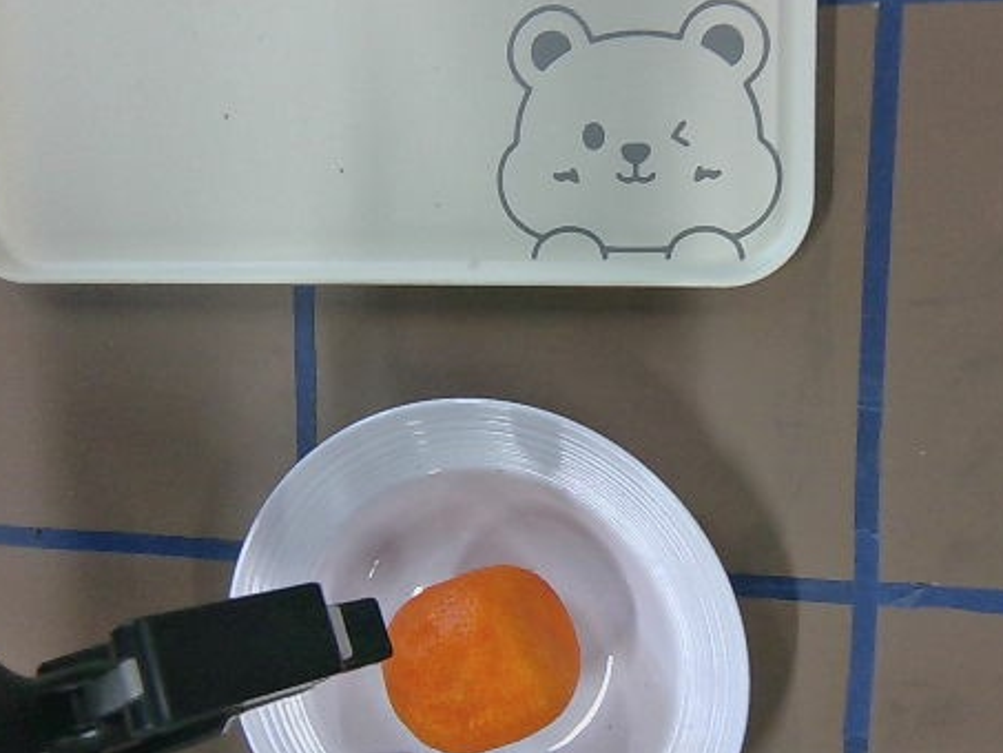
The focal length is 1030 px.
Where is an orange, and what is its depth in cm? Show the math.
Pixel: (483, 667)
Edge pixels: (391, 697), (572, 624)
Size in the image = sqrt((572 - 391)**2 + (697 - 624)**2) = 195 px
Real size ~ 7.4 cm
Distance = focal length * real size / size in the image = 1030 * 7.4 / 195 = 39.1 cm
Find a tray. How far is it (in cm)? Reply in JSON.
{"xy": [249, 76], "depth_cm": 43.5}
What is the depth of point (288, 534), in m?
0.43
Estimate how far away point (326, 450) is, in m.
0.42
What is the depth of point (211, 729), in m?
0.28
